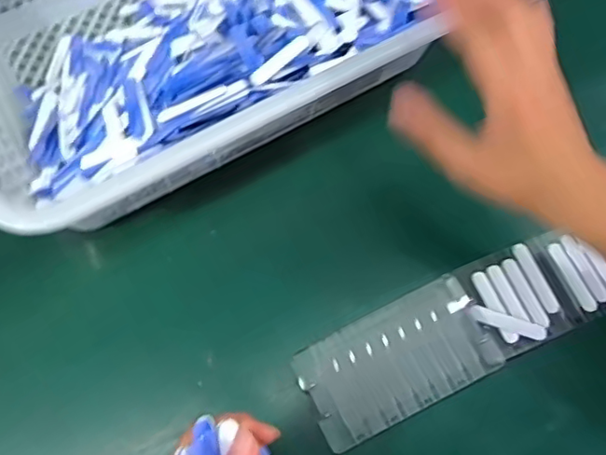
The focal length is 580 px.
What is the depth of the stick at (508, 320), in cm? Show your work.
Opposite edges: (470, 311), (547, 336)
Physical size: about 5.4 cm
Size in the image = sqrt((547 - 470)^2 + (336 - 311)^2) = 81 px
Distance = focal length * physical size / size in the image = 580 * 5.4 / 81 = 38.7 cm
